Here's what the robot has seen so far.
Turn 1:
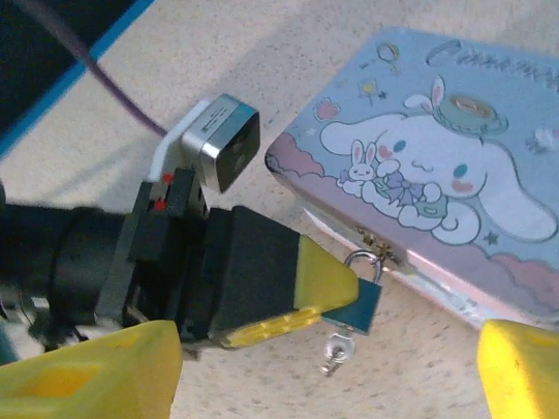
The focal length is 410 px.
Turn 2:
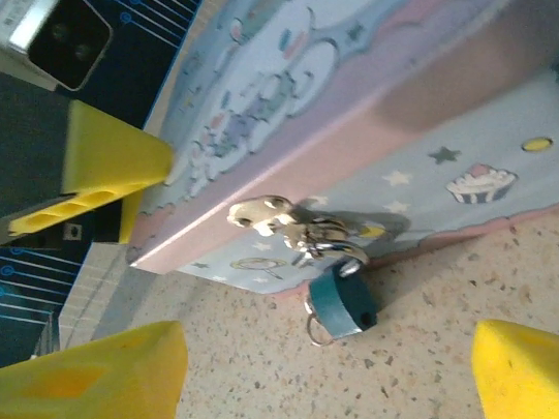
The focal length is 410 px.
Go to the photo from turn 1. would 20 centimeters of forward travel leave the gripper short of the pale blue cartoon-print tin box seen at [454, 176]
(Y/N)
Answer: N
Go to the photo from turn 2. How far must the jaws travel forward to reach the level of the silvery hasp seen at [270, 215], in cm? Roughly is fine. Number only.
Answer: 3
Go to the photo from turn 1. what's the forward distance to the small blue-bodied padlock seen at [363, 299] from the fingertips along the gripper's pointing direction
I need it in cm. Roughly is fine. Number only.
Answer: 8
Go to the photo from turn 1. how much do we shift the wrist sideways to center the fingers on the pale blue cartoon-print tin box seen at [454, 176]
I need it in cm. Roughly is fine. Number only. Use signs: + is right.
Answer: 6
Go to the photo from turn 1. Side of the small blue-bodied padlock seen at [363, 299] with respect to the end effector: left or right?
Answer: right
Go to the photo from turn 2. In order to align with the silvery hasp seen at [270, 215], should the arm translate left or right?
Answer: left
